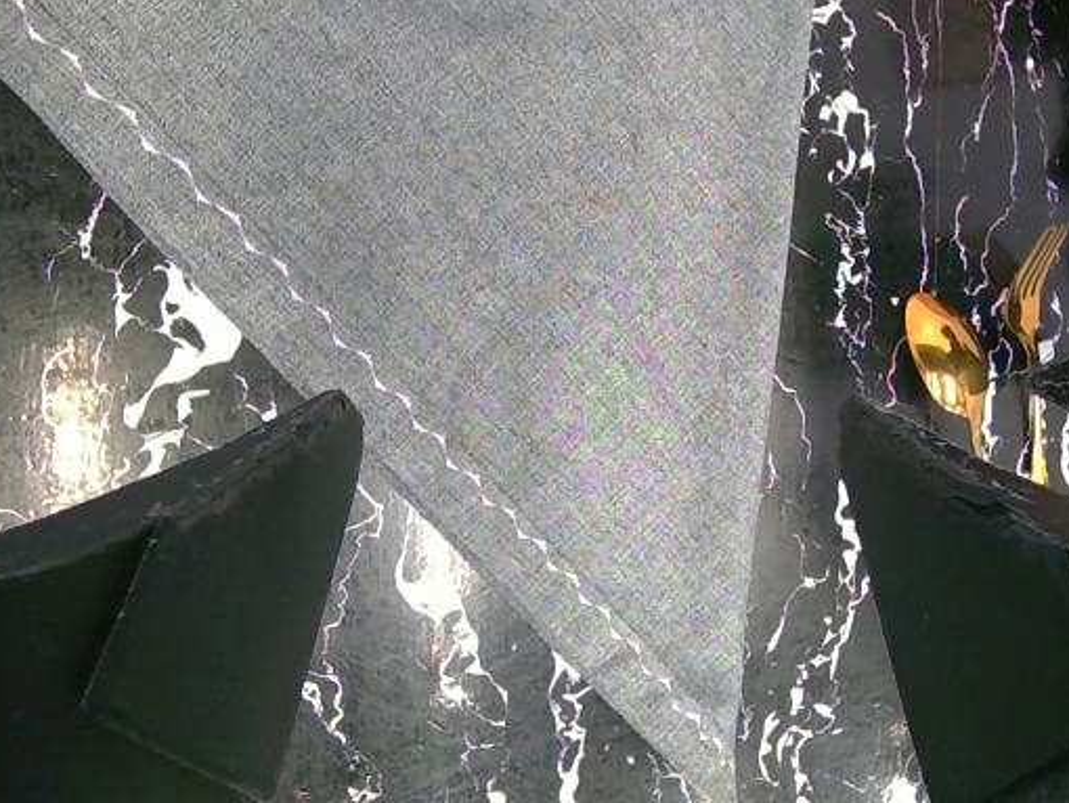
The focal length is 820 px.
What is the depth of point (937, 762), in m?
0.106
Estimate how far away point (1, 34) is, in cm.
25.8
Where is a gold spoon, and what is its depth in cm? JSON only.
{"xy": [944, 346], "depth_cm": 42.8}
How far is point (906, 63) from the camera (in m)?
0.418
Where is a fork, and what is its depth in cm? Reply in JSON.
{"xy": [1028, 284], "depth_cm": 45.9}
